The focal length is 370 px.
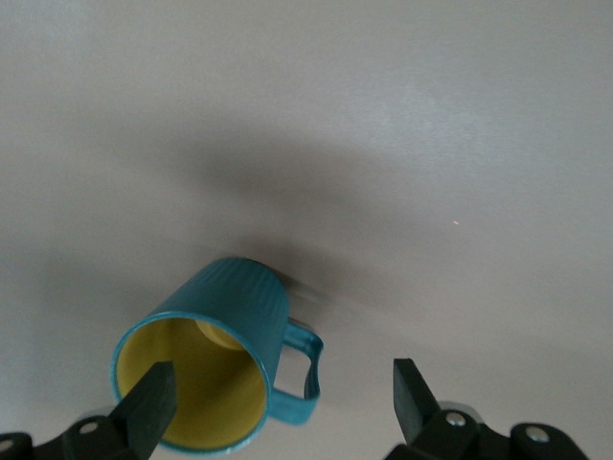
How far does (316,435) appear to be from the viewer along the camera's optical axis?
28.8 cm

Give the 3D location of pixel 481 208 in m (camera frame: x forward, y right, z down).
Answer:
(0.237, 0.110, -0.015)

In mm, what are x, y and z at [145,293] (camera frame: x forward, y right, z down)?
(272, -121, 46)

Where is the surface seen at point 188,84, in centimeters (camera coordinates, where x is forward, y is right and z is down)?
(23.5, -7.7, -9.3)

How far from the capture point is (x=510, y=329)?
254 mm

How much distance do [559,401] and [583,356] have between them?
0.04 meters

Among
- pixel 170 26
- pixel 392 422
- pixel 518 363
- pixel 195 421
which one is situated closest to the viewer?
pixel 195 421

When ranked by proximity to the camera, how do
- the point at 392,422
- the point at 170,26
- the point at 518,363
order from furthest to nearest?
the point at 392,422, the point at 518,363, the point at 170,26

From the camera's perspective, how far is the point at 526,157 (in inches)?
8.93

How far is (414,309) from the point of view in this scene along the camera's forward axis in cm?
25.7

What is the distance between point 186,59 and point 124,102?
51 mm

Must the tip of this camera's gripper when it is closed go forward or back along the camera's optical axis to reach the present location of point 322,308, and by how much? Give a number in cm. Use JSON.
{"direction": "forward", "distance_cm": 9.9}

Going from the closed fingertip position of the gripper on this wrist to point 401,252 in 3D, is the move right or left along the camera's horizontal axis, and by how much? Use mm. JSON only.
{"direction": "right", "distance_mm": 73}

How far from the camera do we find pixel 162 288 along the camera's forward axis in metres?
0.27

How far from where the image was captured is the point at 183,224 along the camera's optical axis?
10.12 inches

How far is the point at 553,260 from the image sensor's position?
240 mm

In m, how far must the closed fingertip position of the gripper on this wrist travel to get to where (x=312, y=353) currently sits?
0.11

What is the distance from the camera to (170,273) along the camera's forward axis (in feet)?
0.88

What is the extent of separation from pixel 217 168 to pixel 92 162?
0.09 meters

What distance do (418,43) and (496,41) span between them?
0.04 metres

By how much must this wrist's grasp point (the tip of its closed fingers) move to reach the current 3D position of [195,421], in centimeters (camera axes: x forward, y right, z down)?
(4.2, -5.2, 4.6)

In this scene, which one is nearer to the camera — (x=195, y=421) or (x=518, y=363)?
(x=195, y=421)

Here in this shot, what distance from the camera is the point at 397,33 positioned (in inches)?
8.54

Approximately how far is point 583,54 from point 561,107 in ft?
0.10

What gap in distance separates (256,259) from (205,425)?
0.349 feet

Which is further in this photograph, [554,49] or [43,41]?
[43,41]
